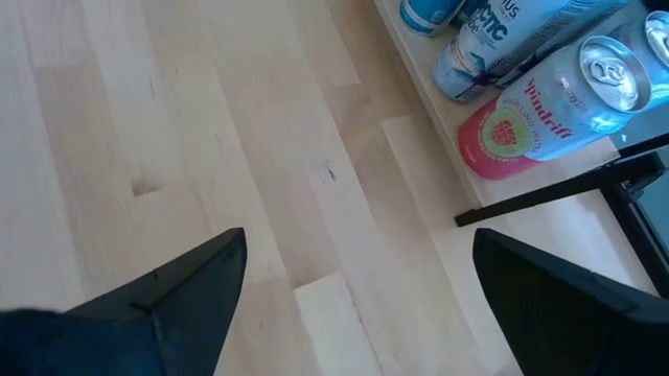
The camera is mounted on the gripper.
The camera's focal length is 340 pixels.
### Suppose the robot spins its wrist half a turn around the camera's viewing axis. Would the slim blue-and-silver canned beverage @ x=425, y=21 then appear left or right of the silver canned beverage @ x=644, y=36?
right

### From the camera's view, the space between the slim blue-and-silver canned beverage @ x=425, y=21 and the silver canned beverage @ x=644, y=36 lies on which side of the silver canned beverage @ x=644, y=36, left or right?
left

